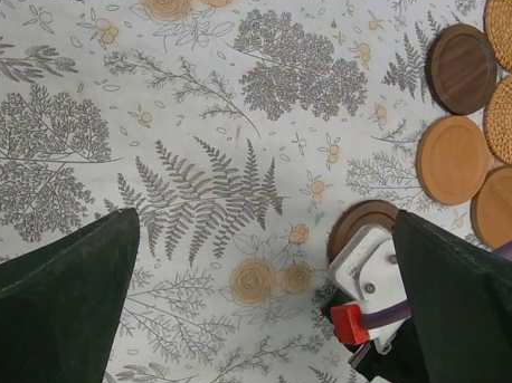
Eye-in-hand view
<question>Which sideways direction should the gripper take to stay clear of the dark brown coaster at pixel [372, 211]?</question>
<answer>left</answer>
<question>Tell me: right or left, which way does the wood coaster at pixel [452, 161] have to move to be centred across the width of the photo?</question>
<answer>left</answer>
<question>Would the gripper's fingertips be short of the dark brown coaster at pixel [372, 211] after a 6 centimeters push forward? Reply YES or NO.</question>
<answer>YES</answer>
